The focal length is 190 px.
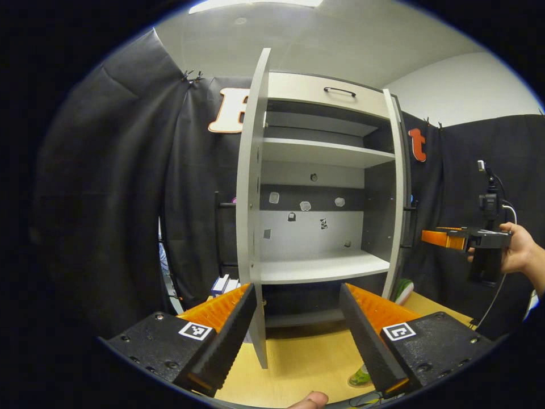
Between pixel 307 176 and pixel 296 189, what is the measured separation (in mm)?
77

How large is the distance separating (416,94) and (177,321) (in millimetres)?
2255

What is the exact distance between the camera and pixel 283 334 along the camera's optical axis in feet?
1.757

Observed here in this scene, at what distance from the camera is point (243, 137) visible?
214 millimetres

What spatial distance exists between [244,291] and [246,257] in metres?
0.084

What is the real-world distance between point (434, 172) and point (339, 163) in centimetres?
75.4

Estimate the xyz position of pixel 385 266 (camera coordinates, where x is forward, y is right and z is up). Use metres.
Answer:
(0.506, 0.383, -0.248)

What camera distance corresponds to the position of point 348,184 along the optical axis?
0.754 m

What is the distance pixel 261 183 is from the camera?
2.406 ft

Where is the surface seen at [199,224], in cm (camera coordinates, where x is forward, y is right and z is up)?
(77.0, -33.1, -9.7)

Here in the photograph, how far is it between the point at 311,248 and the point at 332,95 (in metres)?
0.680

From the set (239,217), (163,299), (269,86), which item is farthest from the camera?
(163,299)

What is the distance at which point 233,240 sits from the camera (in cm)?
78.9

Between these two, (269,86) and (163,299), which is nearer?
(269,86)

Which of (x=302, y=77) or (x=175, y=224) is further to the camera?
(x=175, y=224)

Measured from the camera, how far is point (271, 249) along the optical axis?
0.732 metres

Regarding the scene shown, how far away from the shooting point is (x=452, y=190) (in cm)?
74.8

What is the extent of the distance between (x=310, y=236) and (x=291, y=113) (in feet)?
1.842

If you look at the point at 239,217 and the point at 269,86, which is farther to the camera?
the point at 269,86

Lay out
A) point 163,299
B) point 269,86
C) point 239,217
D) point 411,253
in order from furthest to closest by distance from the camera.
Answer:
point 411,253
point 163,299
point 269,86
point 239,217

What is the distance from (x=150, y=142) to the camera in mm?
555

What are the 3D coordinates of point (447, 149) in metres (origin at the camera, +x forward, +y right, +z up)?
(0.748, 1.176, 0.450)

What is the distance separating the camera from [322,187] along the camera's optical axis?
0.747 meters
